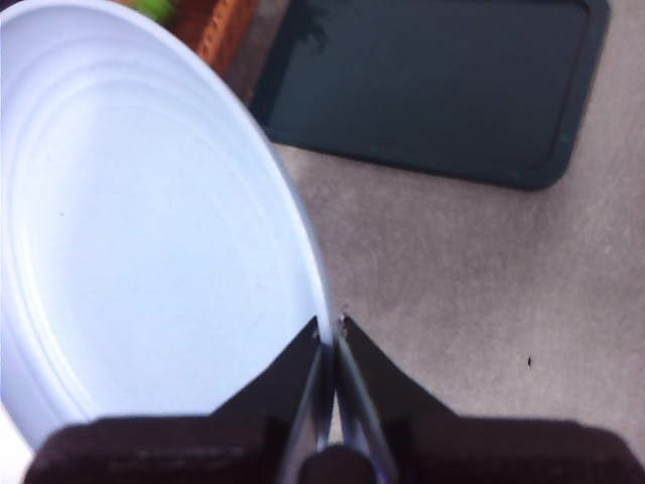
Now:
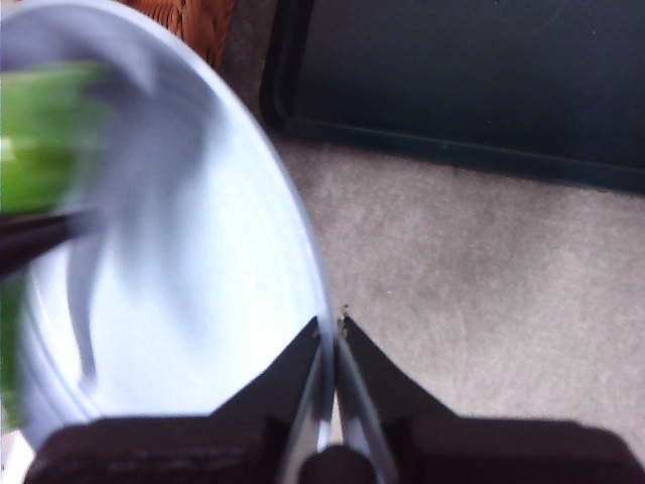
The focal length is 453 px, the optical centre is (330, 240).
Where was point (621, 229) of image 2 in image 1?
[471, 201]
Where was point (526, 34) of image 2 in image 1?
[424, 90]
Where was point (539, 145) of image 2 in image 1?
[428, 152]
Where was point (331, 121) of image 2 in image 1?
[297, 131]
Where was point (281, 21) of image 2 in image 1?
[269, 66]
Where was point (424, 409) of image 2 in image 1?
on the gripper
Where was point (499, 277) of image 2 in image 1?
[400, 231]
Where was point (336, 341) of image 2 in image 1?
on the gripper
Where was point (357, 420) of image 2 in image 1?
on the gripper
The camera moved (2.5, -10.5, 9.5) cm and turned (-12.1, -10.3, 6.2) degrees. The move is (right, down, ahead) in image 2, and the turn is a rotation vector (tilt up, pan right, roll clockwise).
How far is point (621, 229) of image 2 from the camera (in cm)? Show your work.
In image 1: (471, 201)
Lens distortion: small
Without the rotation = (471, 201) rotated by (12.1, 10.3, -6.2) degrees = (565, 72)
Shift in y = 72 - 229 = -157 px
Pixels from centre = 72 - 240 = -168 px
Depth = (focal length * move down - pixels from centre * move ahead) / shift = (453 * (-10.5) - (-168) * 9.5) / (-157) = (-4756.5 - (-1596)) / (-157) = -3160.5 / (-157) = 20.1 cm
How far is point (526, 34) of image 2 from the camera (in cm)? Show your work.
In image 1: (424, 90)
Lens distortion: small
Without the rotation = (424, 90) rotated by (12.1, 10.3, -6.2) degrees = (503, -55)
Shift in y = -55 - 34 = -89 px
Pixels from centre = -55 - 240 = -295 px
Depth = (focal length * move down - pixels from centre * move ahead) / shift = (453 * (-10.5) - (-295) * 9.5) / (-89) = (-4756.5 - (-2802.5)) / (-89) = -1954 / (-89) = 22.0 cm
